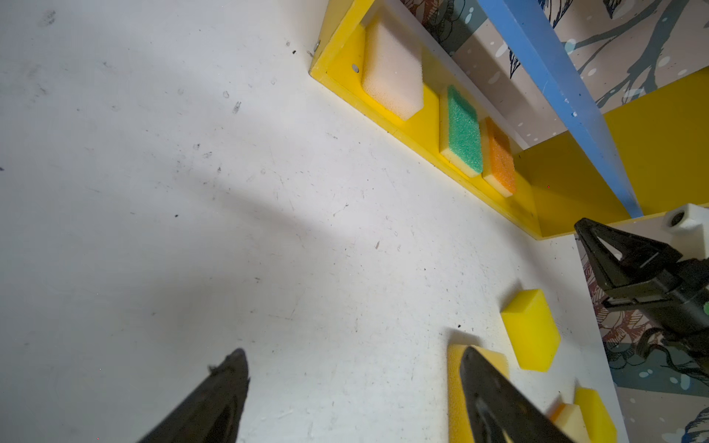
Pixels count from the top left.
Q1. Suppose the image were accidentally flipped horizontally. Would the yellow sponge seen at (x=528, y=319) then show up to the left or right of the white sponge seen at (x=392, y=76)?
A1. Left.

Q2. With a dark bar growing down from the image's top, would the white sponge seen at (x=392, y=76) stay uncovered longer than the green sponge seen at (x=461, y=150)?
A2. No.

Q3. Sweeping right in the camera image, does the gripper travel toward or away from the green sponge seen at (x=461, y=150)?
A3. Toward.

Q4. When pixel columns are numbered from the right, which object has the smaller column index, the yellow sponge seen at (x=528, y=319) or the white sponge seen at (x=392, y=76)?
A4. The yellow sponge.

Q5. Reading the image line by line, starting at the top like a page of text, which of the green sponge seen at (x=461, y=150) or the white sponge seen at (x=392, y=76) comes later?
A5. The green sponge.

